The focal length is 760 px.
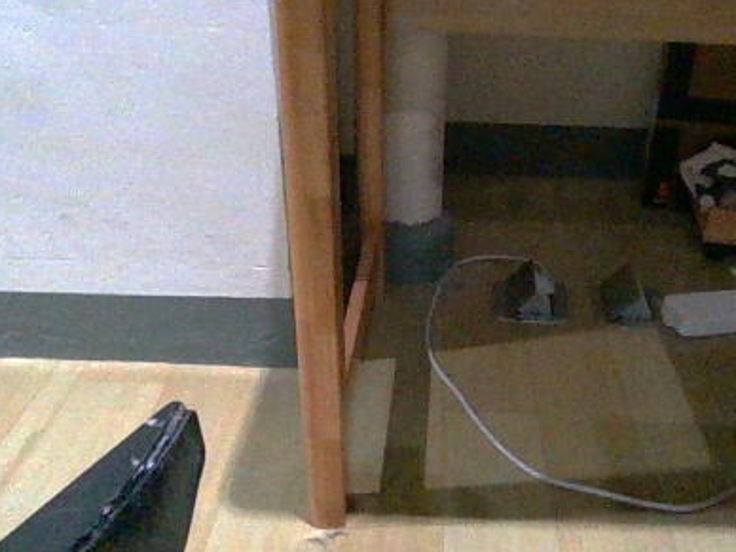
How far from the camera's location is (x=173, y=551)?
0.095 meters

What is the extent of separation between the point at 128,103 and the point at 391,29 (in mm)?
380

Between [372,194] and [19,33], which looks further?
[372,194]

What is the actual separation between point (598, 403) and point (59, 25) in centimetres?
75.4

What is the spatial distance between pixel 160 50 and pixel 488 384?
54.7cm

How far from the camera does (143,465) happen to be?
8.7 centimetres

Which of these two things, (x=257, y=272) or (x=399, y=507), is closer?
(x=399, y=507)

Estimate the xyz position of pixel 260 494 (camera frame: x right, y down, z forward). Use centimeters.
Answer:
(-11.2, 23.2, 82.0)

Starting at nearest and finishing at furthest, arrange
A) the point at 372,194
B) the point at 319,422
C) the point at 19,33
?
the point at 319,422
the point at 19,33
the point at 372,194

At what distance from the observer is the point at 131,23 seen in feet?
2.770

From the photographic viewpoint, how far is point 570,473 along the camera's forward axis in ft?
2.694

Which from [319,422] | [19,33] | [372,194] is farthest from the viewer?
[372,194]

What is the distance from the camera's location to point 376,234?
1.074m

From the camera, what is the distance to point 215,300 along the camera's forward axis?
1013 mm

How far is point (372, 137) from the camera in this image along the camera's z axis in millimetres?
1025

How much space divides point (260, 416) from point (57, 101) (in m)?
0.434

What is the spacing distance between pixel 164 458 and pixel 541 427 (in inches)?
32.93

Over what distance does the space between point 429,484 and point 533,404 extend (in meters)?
0.181

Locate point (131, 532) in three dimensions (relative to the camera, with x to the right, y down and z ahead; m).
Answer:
(-0.025, 0.028, 0.084)

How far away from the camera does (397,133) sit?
109.2 cm

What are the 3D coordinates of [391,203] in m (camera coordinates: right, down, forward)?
(0.038, -0.108, 1.142)

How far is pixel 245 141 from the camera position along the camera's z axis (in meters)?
0.907
